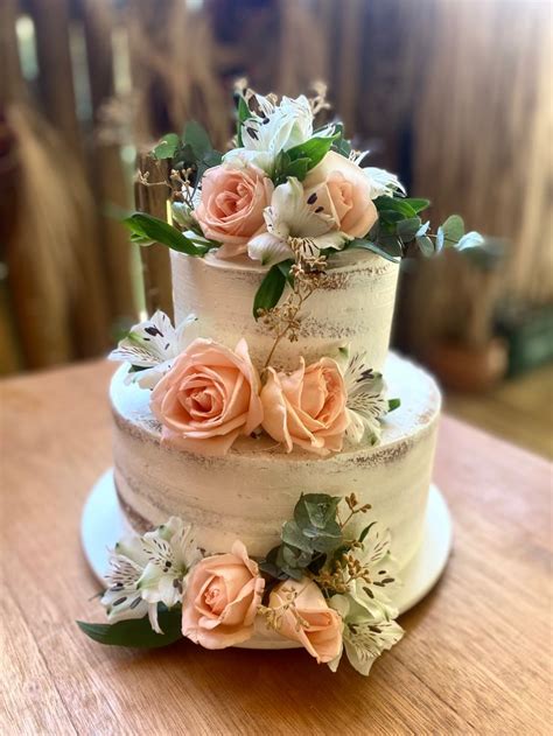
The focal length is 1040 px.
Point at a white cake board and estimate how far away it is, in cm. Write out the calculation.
Pixel: (406, 596)
Endpoints: (81, 530), (445, 565)
Apparent span = √((445 − 81)² + (565 − 530)²) = 366 px
Physical span ≈ 27.1 cm
Depth = focal length × physical span ÷ apparent span = 1040 × 27.1 ÷ 366 = 77.0 cm
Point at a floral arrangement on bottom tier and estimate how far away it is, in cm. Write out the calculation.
Pixel: (258, 591)
Endpoints: (78, 622), (398, 582)
Apparent span = √((398 − 78)² + (622 − 582)²) = 322 px
Physical span ≈ 19.4 cm
Depth = focal length × physical span ÷ apparent span = 1040 × 19.4 ÷ 322 = 62.7 cm
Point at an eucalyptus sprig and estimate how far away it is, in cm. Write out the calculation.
Pixel: (314, 537)
Endpoints: (270, 575), (356, 499)
Apparent span = √((356 − 270)² + (575 − 499)²) = 115 px
Physical span ≈ 6.9 cm
Depth = focal length × physical span ÷ apparent span = 1040 × 6.9 ÷ 115 = 62.4 cm
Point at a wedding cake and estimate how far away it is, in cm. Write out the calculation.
Pixel: (272, 400)
Endpoints: (253, 643), (300, 97)
Apparent span = √((300 − 253)² + (643 − 97)²) = 548 px
Physical span ≈ 33.3 cm
Depth = focal length × physical span ÷ apparent span = 1040 × 33.3 ÷ 548 = 63.2 cm
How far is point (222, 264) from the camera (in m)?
0.63
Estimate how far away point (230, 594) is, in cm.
61.5
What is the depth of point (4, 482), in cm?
87.1
